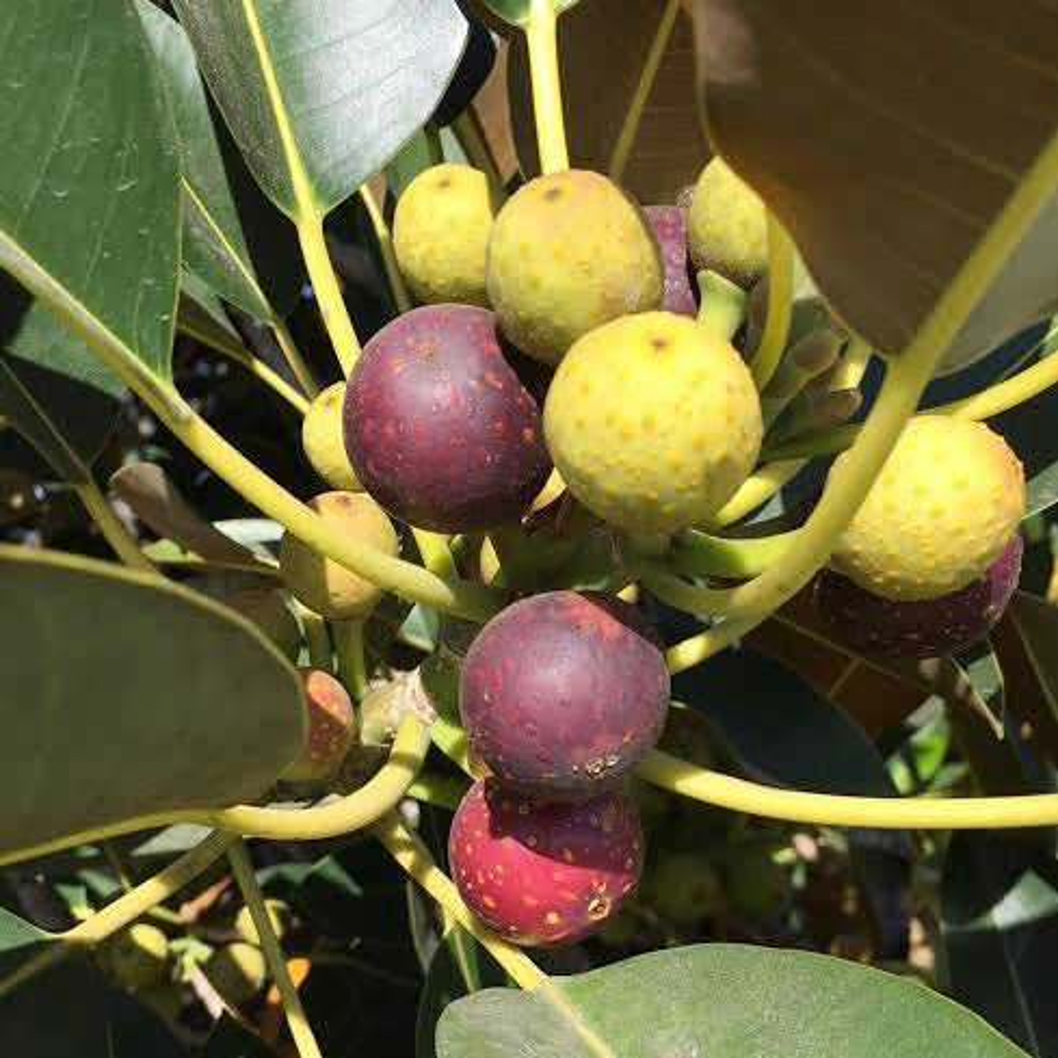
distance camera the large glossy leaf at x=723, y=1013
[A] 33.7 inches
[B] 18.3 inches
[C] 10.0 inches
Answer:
C
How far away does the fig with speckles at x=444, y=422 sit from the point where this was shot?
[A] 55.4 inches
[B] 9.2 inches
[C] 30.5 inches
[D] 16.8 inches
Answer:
B
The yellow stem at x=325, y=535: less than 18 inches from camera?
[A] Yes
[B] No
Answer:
A
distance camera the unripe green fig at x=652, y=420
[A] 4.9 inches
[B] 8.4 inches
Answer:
B
